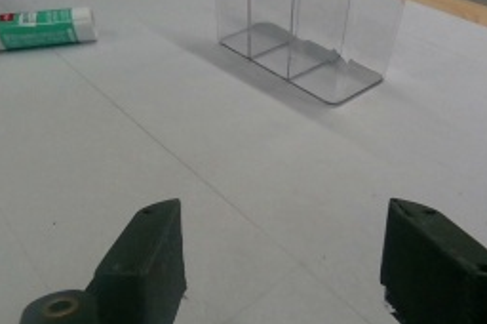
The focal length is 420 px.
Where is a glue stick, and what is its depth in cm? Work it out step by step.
Location: (14, 31)
Edges: (26, 11), (29, 45)
Size in pixels = √((29 - 26)² + (45 - 11)²) = 34 px
True size ≈ 2.5 cm
Depth = focal length · true size / size in pixels = 420 · 2.5 / 34 = 30.9 cm
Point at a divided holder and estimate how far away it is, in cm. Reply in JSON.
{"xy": [312, 27], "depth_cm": 25.2}
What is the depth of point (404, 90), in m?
0.285
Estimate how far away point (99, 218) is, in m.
0.208
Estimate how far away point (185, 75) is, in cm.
30.2
